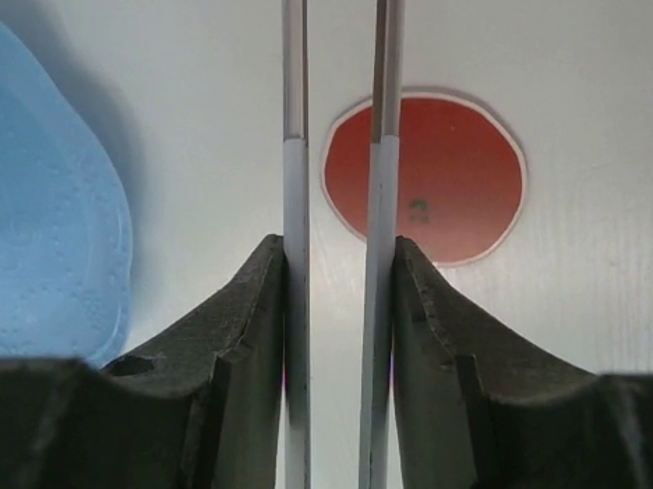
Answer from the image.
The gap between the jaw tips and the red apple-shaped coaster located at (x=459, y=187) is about 12 cm.
